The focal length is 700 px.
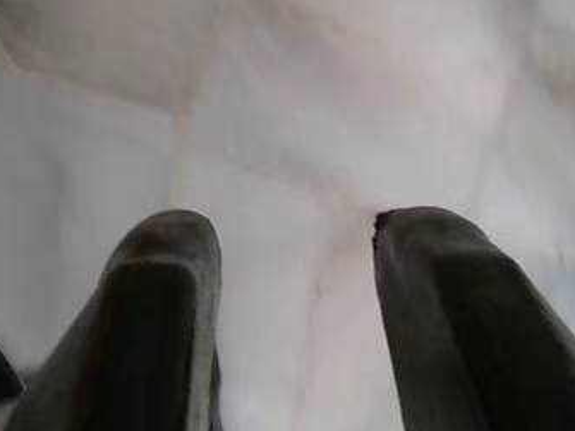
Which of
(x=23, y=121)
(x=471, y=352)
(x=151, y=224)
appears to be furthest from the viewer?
(x=23, y=121)

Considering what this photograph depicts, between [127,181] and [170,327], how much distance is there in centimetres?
58.6

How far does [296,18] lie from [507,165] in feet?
0.785

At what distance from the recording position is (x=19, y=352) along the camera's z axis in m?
0.639

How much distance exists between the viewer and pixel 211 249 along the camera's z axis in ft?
0.298

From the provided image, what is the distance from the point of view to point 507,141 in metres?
0.644

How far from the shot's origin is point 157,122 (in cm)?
63.2

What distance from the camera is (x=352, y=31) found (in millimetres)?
634

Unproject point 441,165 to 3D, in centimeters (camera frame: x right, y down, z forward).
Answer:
(14.2, -4.7, 64.3)

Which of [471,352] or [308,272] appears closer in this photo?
[471,352]

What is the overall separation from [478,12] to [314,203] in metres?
0.233

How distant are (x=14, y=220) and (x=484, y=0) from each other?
48.1 cm

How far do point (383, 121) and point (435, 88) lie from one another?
0.057 meters

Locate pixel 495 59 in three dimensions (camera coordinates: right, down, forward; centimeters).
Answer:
(19.2, -14.6, 64.0)

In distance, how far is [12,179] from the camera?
63.2 centimetres

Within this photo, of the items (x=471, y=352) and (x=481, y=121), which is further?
(x=481, y=121)

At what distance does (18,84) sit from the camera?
62.9 centimetres

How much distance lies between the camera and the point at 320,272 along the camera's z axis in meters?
0.642

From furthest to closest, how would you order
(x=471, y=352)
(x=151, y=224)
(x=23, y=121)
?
(x=23, y=121)
(x=151, y=224)
(x=471, y=352)

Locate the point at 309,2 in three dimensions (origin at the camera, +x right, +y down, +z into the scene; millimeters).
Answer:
(20, -197, 632)

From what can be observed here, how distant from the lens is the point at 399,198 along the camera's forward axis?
25.30 inches

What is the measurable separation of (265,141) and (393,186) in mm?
126

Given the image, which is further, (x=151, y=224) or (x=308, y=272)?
(x=308, y=272)
